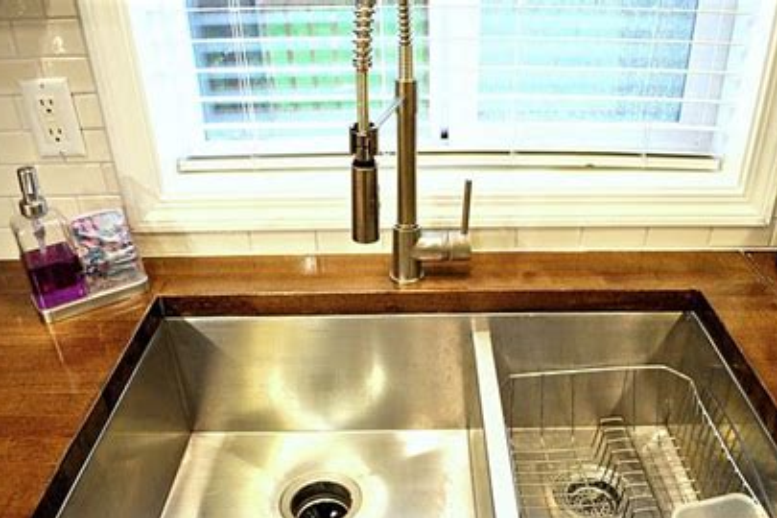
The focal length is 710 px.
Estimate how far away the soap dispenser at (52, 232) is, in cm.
100.7
